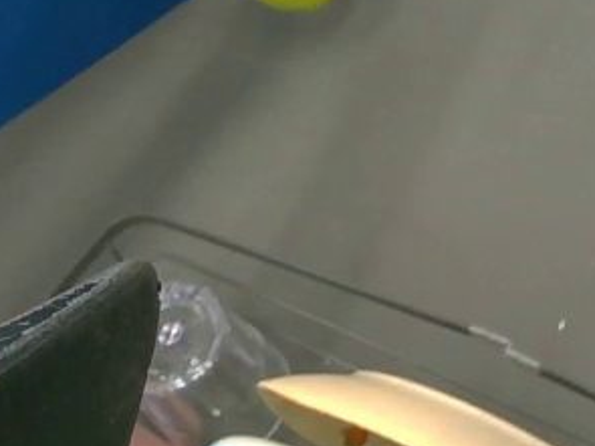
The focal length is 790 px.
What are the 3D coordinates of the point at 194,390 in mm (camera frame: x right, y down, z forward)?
(-52, 87, 434)

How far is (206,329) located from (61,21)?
0.444 metres

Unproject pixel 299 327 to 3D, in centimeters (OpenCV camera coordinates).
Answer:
(0.3, 7.2, 55.8)

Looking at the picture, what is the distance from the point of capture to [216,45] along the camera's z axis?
77.0 cm

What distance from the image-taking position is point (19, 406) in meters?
0.102

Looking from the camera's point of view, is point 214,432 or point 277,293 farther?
point 277,293

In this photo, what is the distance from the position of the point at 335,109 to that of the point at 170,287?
26.7 centimetres

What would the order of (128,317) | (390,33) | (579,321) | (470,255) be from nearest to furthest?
(128,317), (579,321), (470,255), (390,33)

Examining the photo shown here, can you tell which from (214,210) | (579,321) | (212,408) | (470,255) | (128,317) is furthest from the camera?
(214,210)

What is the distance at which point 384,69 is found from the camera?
683 mm

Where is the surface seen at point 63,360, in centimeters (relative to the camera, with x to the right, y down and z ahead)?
(-3.1, 1.8, 11.4)

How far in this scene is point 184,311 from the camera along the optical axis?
45.5 centimetres

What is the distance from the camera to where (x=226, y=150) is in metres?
0.681

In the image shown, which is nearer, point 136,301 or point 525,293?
point 136,301

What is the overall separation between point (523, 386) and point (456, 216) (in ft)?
0.458

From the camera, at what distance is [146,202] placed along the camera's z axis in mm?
671

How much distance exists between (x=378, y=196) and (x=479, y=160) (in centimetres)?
8.3

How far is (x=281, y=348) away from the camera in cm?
55.3

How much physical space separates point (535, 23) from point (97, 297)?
0.617 m

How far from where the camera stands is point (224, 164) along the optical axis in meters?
0.672

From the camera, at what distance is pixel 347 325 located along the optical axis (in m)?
0.548

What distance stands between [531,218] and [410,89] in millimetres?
172

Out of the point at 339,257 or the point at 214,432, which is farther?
the point at 339,257
